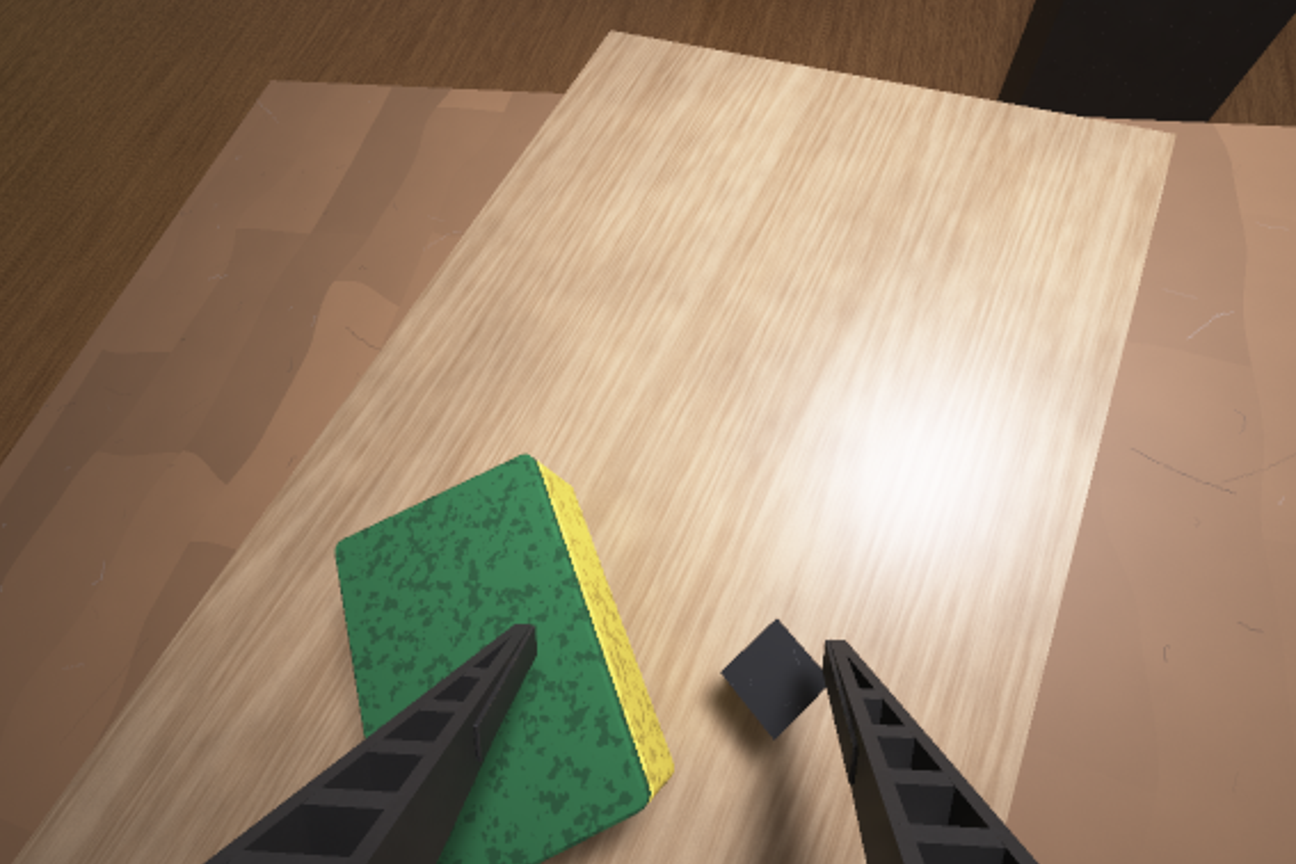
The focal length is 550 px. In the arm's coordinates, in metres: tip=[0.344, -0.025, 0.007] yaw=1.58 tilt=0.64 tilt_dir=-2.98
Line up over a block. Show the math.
Block: at (776, 677)
Spot straight below the gripper: (703, 646)
Offset right in the picture ≈ 0.025 m
Offset up in the picture ≈ -0.007 m
Picture right, in the arm's axes = (cos(yaw), sin(yaw)) = (cos(1.58), sin(1.58)) = (-0.009, 1.000)
Picture up, in the arm's axes = (-sin(yaw), cos(yaw)) = (-1.000, -0.009)
Move = offset right · picture right + offset up · picture up = 0.025 · (-0.009, 1.000) + (-0.007) · (-1.000, -0.009) = (0.007, 0.025) m
Goal = tip + move = (0.344, -0.025) + (0.007, 0.025) = (0.351, 0.000) m
Distance to move = √(0.007² + 0.025²) = 0.026 m
Lined up already (within 0.02 m)? 0.026 ≥ 0.02, so no
